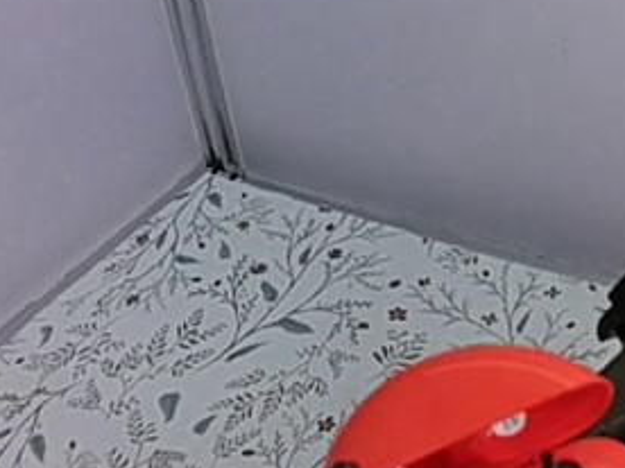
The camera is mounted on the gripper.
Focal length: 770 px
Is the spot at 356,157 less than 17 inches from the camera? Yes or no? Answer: no
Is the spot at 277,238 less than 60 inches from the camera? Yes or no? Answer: yes
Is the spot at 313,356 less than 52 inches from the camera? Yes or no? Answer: yes
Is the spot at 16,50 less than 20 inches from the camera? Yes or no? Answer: no
